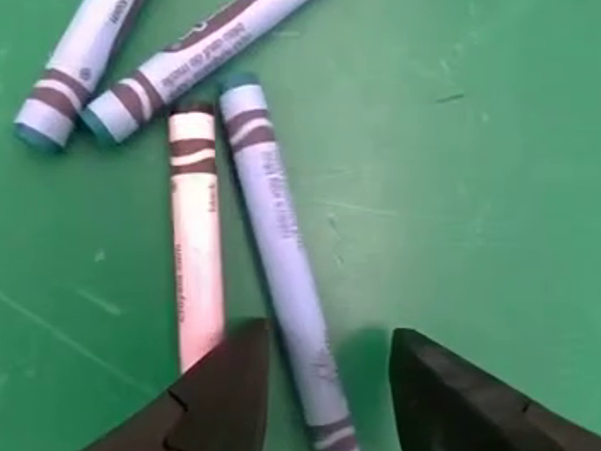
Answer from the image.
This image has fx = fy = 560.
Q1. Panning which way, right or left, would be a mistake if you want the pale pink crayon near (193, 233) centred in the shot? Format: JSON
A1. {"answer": "right"}

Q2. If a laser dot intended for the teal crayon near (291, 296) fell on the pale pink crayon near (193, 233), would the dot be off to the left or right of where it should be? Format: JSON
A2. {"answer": "left"}

